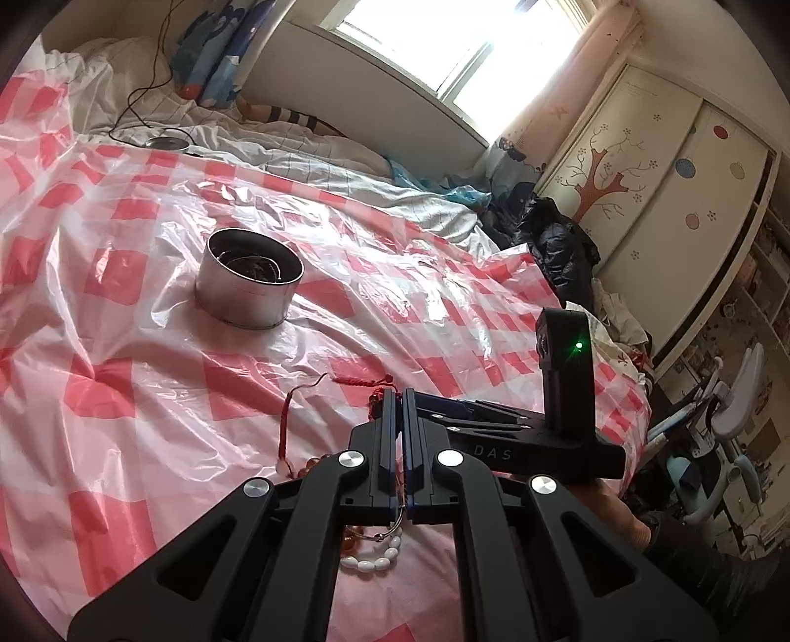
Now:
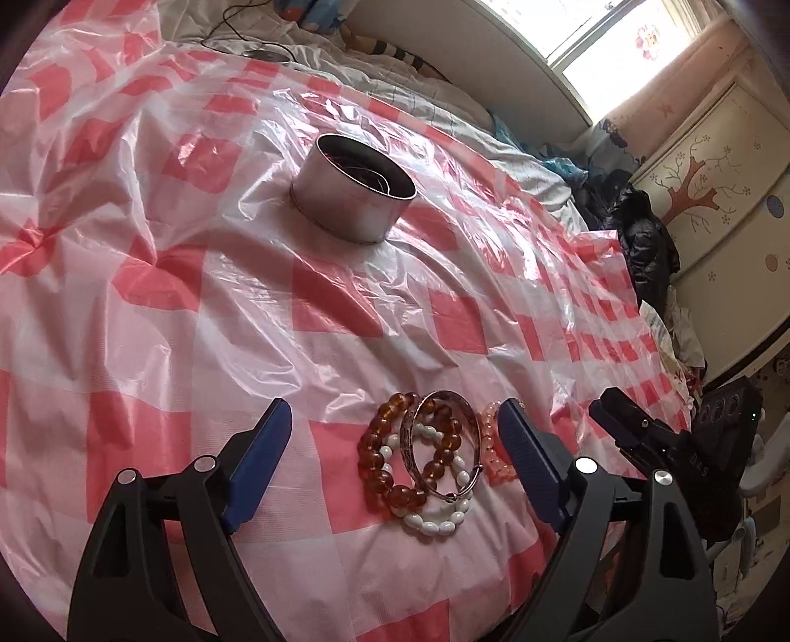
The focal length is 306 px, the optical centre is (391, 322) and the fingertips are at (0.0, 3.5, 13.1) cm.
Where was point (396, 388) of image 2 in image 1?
[311, 454]
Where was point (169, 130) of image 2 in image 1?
[84, 246]
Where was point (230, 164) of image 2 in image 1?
[139, 275]
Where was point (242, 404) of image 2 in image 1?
[183, 488]
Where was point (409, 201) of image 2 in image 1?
[297, 282]
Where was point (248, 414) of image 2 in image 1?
[189, 495]
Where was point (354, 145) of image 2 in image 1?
[244, 235]
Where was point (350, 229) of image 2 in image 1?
[249, 320]
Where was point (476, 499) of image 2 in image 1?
[407, 534]
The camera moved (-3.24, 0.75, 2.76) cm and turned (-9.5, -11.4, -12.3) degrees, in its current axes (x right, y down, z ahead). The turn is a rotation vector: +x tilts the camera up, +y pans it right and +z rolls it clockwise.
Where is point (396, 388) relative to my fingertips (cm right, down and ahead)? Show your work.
Match in image 1: (311, 454)
Lens distortion: too large to triangulate
Depth ~ 17.9 cm
Right of the camera = (x - centre x) * depth / focal length = (396 - 391) * 17.9 / 306 = 0.3 cm
Down from the camera = (y - centre y) * depth / focal length = (388 - 322) * 17.9 / 306 = 3.9 cm
Offset = (right, down, depth) - fingertips = (0.3, 3.9, 17.9) - (0.0, 3.5, 13.1) = (0.3, 0.4, 4.8) cm
If I closed now, would that point be between the fingertips? no
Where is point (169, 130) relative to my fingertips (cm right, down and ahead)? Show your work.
Match in image 1: (84, 246)
Lens distortion: too large to triangulate
Depth ~ 15.4 cm
Right of the camera ~ -17.4 cm
Down from the camera ~ -15.0 cm
Offset = (right, down, depth) - fingertips = (-17.4, -15.0, 15.4) - (0.0, 3.5, 13.1) = (-17.4, -18.5, 2.3) cm
If I closed now, would that point be between the fingertips? no
